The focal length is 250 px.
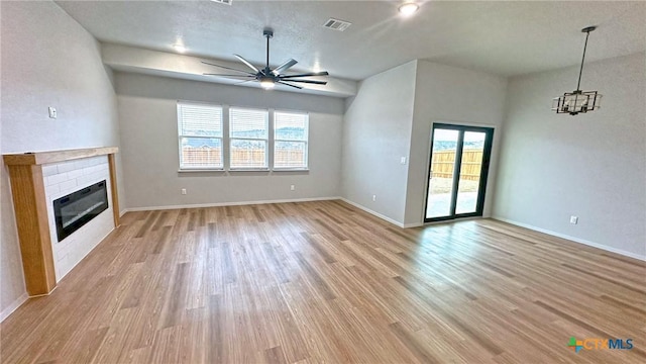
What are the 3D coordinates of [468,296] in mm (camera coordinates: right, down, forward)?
(1504, 1181, 2578)

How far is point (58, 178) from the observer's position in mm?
2660

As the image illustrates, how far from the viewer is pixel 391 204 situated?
16.7 ft

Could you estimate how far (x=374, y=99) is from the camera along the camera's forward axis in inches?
216

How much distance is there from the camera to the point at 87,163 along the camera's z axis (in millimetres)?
3324

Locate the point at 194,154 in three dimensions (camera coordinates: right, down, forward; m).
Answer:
(-2.84, -0.61, 5.52)

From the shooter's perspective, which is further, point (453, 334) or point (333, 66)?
point (333, 66)

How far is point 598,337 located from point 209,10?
498 centimetres

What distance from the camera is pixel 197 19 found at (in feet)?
10.4

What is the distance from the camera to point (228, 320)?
2121 mm

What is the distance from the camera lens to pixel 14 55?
2.26m

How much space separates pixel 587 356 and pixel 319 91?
18.5 ft

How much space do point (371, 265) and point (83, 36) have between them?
5.07m

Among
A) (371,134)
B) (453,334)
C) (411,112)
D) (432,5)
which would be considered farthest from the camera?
(371,134)

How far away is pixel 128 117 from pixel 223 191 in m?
2.31

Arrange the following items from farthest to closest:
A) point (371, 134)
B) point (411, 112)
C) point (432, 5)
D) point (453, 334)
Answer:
1. point (371, 134)
2. point (411, 112)
3. point (432, 5)
4. point (453, 334)

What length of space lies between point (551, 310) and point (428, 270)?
3.73 feet

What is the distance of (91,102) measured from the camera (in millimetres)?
3742

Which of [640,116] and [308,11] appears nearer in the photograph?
[308,11]

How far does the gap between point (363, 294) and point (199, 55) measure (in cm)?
483

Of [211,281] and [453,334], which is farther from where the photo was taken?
[211,281]

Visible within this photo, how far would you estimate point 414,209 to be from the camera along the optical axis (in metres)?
4.80

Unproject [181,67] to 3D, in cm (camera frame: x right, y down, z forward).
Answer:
(-261, -210, 459)
